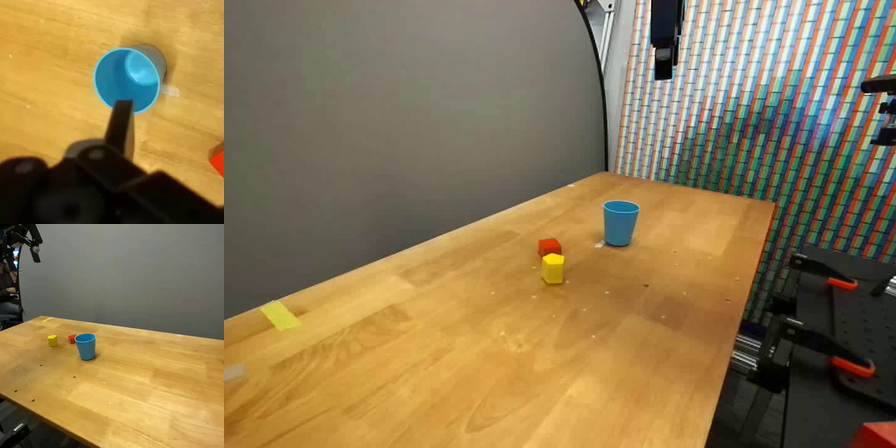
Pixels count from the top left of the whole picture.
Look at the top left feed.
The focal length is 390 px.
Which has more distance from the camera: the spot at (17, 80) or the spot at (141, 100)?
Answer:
the spot at (17, 80)
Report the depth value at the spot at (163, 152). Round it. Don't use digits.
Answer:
fifty-four centimetres
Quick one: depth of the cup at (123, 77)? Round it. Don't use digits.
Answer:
fifty-one centimetres
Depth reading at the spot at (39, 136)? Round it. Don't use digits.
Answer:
sixty-one centimetres
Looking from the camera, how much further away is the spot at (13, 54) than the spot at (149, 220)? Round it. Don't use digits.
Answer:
forty-nine centimetres
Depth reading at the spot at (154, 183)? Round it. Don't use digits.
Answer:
nine centimetres
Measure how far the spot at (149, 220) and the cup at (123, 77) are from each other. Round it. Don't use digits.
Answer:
forty-two centimetres
